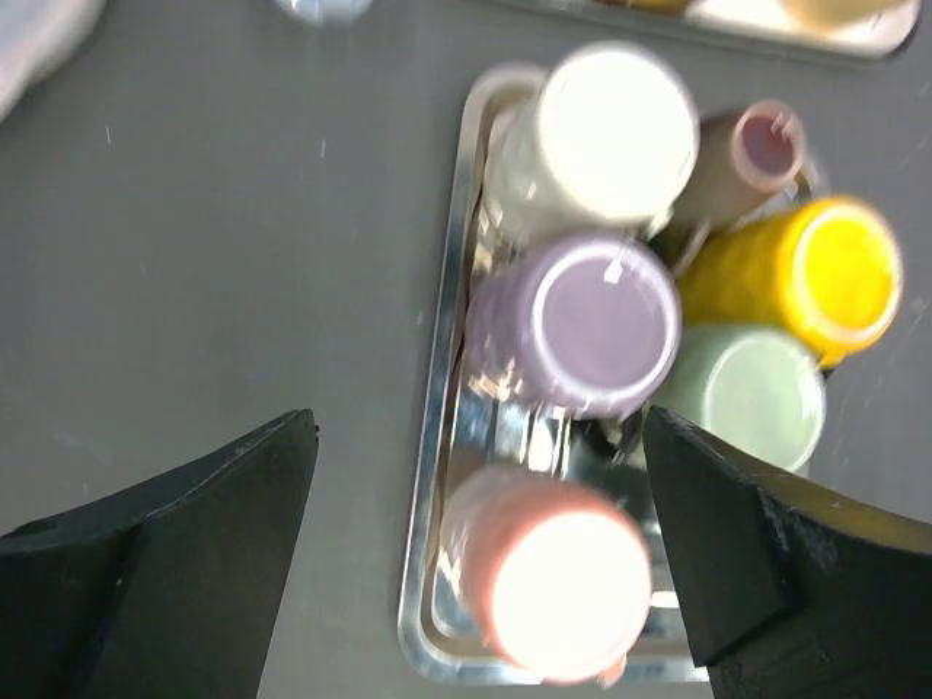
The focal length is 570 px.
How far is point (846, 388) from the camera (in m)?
0.396
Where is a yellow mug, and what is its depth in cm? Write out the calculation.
Position in the image: (813, 270)
Endpoints: (768, 218), (821, 366)
Size in pixels = sqrt((821 - 768)^2 + (366 - 218)^2) = 157 px
Actual size: about 8.3 cm
Distance from the camera = focal length * actual size / size in pixels = 570 * 8.3 / 157 = 30.1 cm
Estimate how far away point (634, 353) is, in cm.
25.8
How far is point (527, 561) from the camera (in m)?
0.238
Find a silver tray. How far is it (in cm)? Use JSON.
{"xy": [755, 25], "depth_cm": 37.9}
